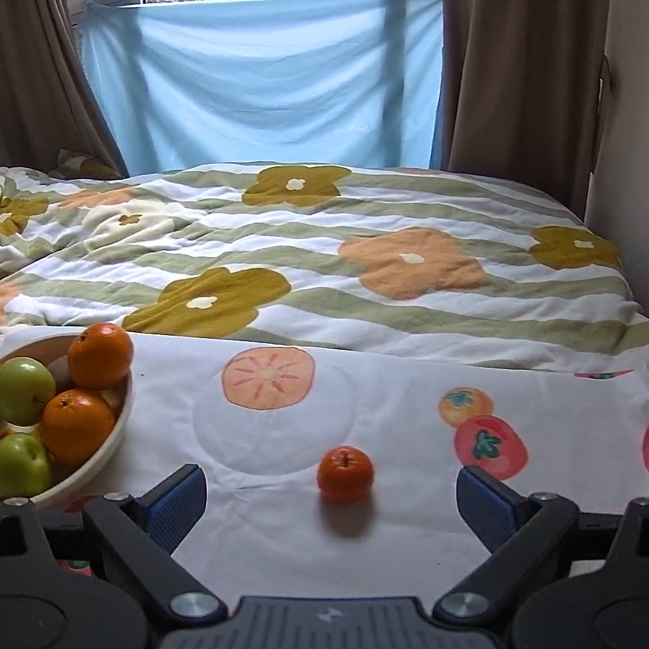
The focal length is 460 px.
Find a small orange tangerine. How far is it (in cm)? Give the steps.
Location: (345, 474)
Opposite edges: (345, 445), (345, 504)
Size in the image = 504 - 445 = 59 px
Physical size: about 3.9 cm
Distance from the camera = focal length * physical size / size in the image = 460 * 3.9 / 59 = 30.4 cm
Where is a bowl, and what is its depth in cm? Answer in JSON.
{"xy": [118, 431], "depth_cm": 30.5}
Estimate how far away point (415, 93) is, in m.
1.331
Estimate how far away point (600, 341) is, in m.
0.672
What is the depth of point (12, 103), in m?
1.237
